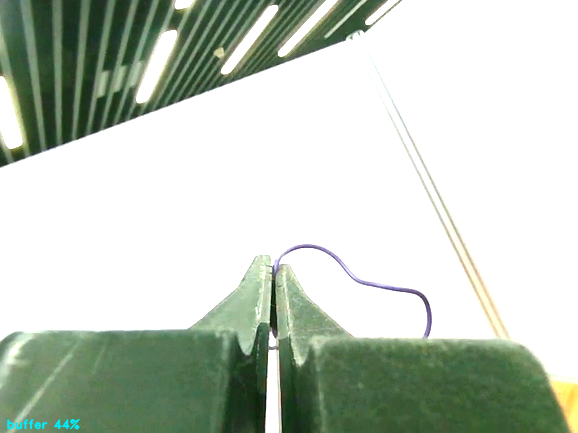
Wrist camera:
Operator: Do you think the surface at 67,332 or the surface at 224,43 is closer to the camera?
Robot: the surface at 67,332
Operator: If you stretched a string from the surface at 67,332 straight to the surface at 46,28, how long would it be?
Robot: about 2700 mm
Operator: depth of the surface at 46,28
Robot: about 2124 mm
